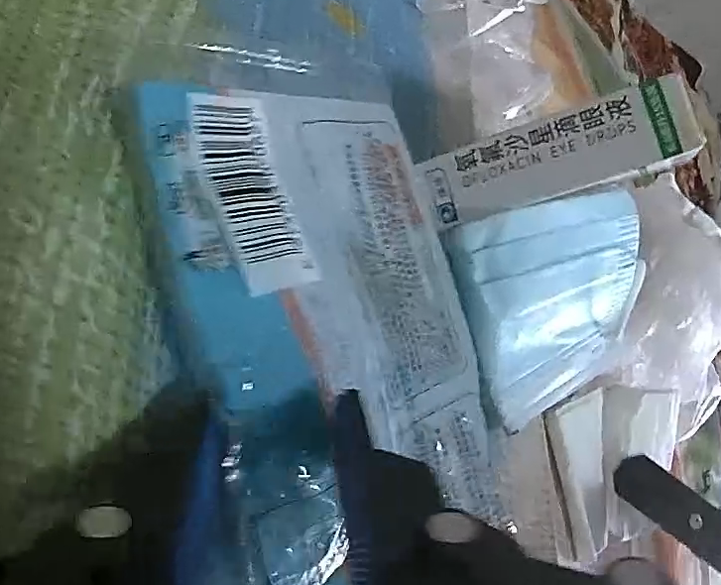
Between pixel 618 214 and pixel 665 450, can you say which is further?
pixel 665 450

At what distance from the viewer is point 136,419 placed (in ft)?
0.33

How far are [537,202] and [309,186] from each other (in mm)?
79

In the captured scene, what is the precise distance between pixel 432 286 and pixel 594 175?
0.199 feet

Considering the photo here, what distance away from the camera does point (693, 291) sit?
0.23 metres

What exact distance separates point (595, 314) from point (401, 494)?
0.13 metres

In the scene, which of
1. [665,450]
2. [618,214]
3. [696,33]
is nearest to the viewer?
[618,214]

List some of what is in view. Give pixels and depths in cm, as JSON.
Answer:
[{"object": "barcode label", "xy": [272, 245], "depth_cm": 12.8}, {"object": "blue face mask", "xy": [552, 294], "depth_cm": 19.1}]

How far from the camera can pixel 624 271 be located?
195mm

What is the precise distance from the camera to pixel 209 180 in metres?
0.12

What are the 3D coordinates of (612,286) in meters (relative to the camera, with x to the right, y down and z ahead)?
(0.087, -0.002, 0.196)

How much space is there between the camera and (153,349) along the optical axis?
10.7cm

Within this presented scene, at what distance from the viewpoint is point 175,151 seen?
11.5cm

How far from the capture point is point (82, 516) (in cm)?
7.6

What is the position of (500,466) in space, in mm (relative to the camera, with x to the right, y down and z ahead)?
(46, 55, 187)

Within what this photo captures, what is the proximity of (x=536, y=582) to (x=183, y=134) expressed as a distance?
103mm

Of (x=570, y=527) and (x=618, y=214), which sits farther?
(x=570, y=527)

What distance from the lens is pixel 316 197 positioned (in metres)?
0.14
